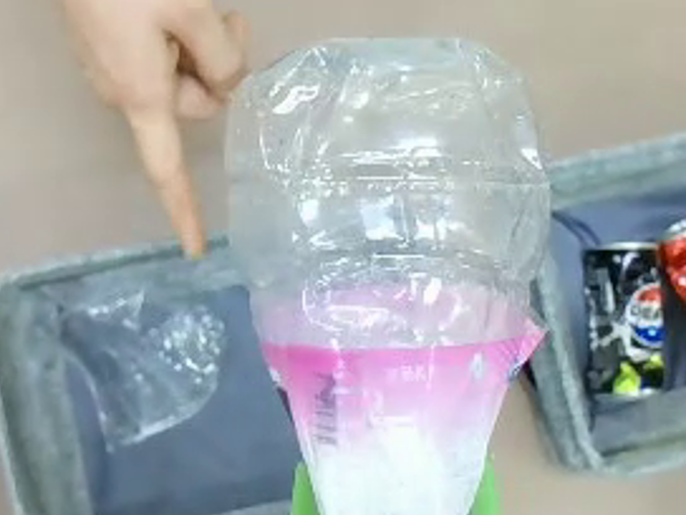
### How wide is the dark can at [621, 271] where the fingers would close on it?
56mm

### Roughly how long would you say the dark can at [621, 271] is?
109mm

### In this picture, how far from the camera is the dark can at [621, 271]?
640mm

